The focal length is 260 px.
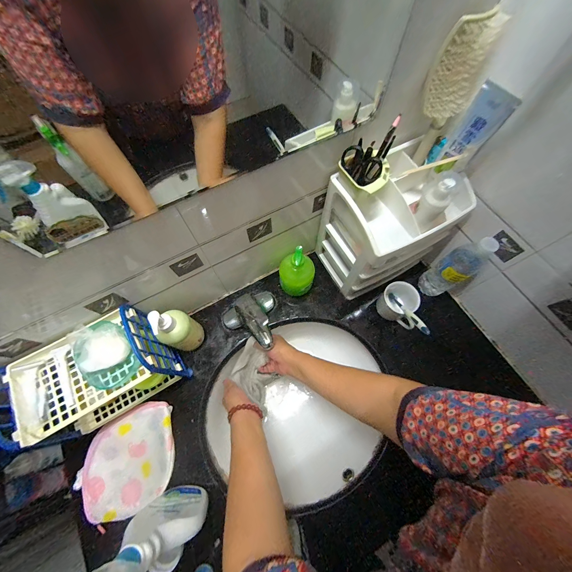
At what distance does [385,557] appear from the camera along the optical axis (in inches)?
11.50

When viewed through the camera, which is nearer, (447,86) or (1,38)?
(447,86)

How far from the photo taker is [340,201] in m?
0.472

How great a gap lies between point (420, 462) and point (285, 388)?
41.6 cm

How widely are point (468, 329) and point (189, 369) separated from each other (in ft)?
2.258

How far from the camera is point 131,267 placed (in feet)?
1.595

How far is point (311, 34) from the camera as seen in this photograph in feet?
2.162

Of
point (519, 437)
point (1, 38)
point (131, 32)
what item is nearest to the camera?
point (519, 437)

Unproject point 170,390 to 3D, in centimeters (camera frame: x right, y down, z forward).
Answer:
(-25.2, 22.7, 55.8)

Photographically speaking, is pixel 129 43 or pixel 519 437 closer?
pixel 519 437

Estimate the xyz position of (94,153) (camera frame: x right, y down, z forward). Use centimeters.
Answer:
(-41.8, -29.0, 55.9)

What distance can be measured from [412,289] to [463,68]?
38.9cm

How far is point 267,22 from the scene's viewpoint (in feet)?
2.656

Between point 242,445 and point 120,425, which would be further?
point 120,425

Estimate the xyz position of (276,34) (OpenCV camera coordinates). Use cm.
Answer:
(-3.0, -79.5, 80.7)

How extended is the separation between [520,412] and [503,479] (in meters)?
0.068

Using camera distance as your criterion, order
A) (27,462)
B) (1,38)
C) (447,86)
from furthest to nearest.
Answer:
(27,462)
(1,38)
(447,86)

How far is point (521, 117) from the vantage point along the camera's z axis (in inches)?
18.76

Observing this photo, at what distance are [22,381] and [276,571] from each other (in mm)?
470

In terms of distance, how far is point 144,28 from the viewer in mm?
501

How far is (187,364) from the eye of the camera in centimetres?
58.9

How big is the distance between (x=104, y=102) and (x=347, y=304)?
2.604 feet

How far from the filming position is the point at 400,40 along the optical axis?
465 millimetres
